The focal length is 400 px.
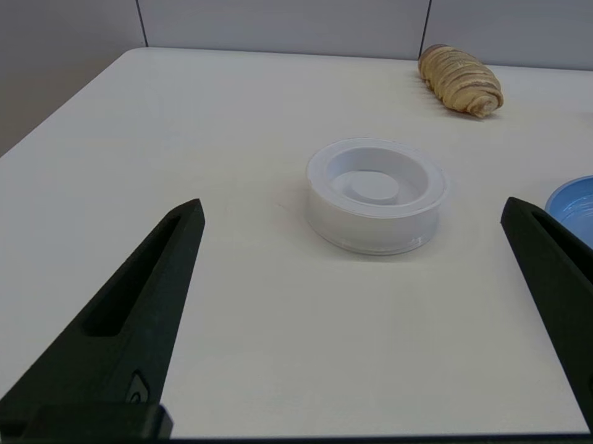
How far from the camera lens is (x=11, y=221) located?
0.993 feet

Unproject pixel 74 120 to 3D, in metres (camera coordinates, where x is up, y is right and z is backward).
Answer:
(0.103, -0.224, -0.422)

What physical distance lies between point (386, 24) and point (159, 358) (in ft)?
1.91

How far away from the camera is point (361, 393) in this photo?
0.20 meters

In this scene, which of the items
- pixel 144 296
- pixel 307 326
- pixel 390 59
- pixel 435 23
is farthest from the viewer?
pixel 390 59

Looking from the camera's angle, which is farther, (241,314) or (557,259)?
(241,314)

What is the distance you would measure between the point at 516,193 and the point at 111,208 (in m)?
0.33

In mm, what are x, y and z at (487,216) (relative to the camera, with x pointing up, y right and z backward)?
(4, 151, -303)

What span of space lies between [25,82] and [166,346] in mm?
717

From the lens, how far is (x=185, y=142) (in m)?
0.39

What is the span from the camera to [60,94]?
65.2cm

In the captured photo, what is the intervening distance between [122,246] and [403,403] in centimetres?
20.6

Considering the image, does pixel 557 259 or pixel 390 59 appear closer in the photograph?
pixel 557 259

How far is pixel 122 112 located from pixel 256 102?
14.2cm

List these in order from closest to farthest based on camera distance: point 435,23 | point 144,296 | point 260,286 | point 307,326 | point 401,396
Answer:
point 144,296, point 401,396, point 307,326, point 260,286, point 435,23

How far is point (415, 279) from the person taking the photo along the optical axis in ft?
0.83

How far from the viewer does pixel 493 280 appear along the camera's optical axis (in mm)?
253

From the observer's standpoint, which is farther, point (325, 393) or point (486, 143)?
point (486, 143)

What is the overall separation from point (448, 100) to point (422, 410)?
35.8 centimetres

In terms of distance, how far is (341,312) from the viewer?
0.24 m

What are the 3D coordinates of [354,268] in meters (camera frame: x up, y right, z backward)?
(-0.031, 0.039, -0.263)

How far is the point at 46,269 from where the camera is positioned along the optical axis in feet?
0.87

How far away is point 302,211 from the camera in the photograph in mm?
310
